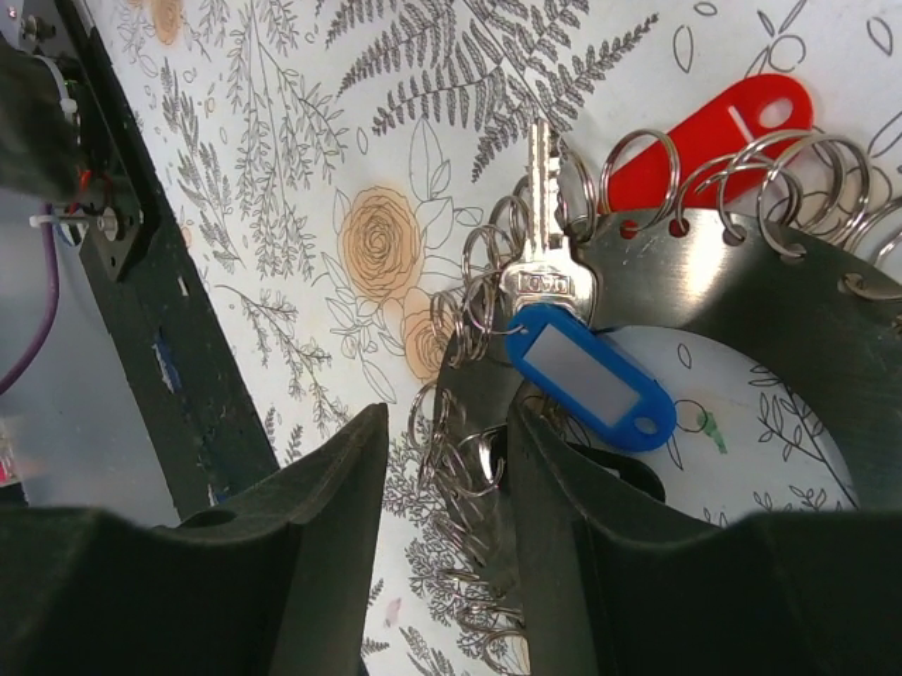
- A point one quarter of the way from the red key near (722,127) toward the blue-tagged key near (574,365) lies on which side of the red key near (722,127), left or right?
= left
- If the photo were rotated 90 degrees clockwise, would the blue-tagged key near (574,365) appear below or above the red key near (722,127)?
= above
